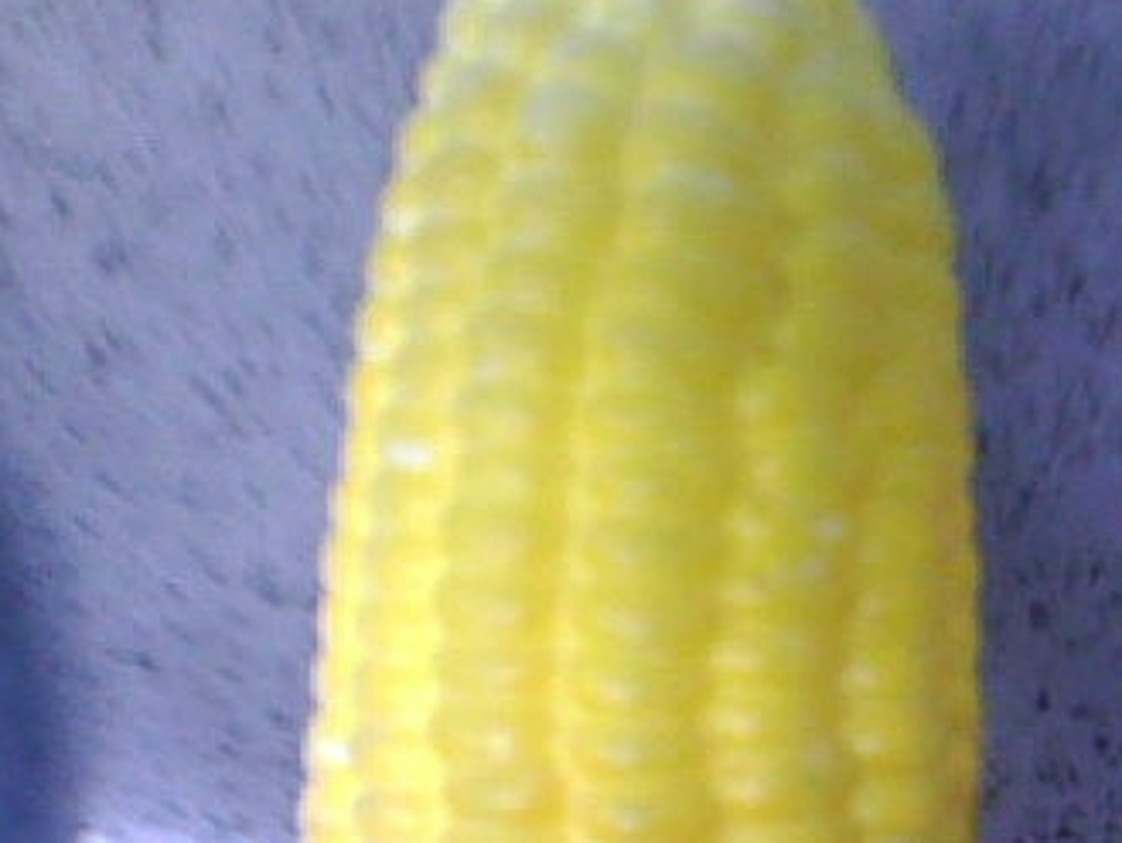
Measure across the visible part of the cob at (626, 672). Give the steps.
Real size: about 3.9 cm
Edges: (318, 672), (977, 672)
Apparent size = 977 - 318 = 659 px
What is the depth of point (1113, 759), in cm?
22.1
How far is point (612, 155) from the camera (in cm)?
9.5
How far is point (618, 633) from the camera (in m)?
0.088
